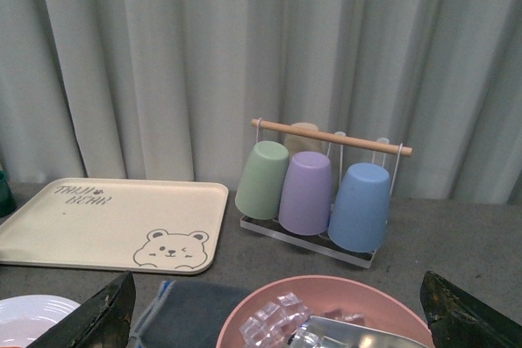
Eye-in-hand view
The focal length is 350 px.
How far forward along the gripper's pointing direction does the plate at pixel (11,322) sit relative to the gripper's fingertips? A rough figure will do. Answer: ~209 millimeters
End effector frame, image vertical: up or down toward the plate at pixel (11,322)? Answer: down
Tell me whether the plate at pixel (11,322) is left or right of the end effector. Answer: left
